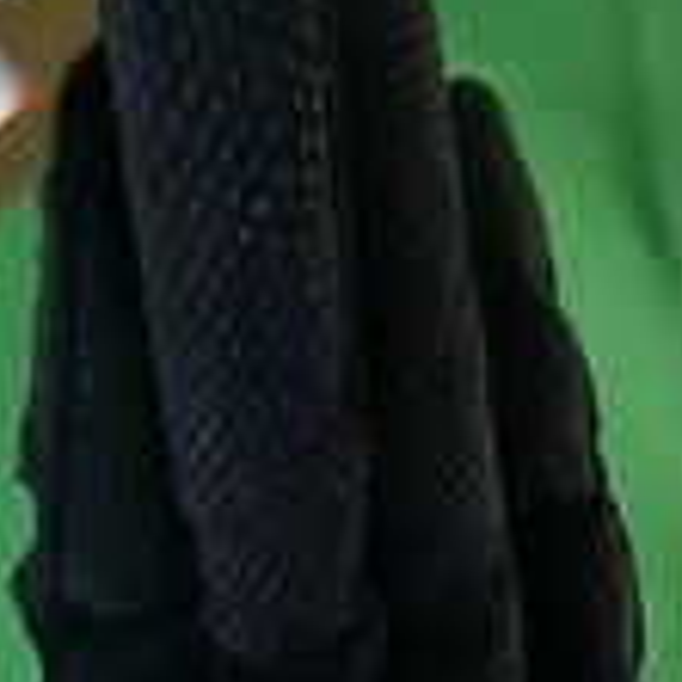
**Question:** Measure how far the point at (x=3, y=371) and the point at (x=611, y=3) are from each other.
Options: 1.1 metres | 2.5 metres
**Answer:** 1.1 metres

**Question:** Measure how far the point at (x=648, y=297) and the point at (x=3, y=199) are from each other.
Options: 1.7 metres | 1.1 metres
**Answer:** 1.1 metres

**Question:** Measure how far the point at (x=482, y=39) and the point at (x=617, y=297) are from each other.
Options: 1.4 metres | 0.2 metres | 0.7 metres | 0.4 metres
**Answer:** 0.4 metres

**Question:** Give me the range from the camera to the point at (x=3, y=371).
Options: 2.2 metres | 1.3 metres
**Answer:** 1.3 metres

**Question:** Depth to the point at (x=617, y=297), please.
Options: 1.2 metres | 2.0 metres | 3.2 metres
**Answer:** 1.2 metres

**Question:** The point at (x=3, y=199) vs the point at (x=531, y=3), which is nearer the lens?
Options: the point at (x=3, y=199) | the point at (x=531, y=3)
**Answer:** the point at (x=3, y=199)

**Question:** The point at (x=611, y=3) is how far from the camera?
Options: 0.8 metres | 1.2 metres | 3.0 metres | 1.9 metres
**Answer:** 1.2 metres

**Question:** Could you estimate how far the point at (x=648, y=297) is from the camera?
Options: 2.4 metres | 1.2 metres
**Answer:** 1.2 metres

